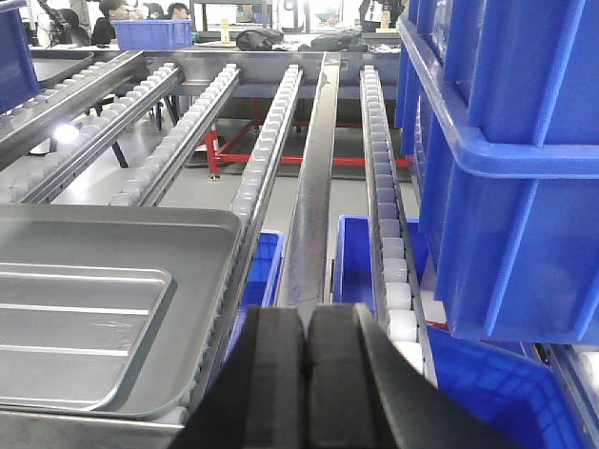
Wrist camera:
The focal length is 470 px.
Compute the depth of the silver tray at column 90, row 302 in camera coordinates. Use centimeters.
~41.1 centimeters
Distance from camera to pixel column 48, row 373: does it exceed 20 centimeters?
yes
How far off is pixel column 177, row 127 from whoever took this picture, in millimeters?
~834 millimeters
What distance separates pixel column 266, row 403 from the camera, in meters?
~0.079 meters
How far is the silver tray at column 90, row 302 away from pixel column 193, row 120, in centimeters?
~55.0 centimeters
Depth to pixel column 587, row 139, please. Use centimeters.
~27.9 centimeters
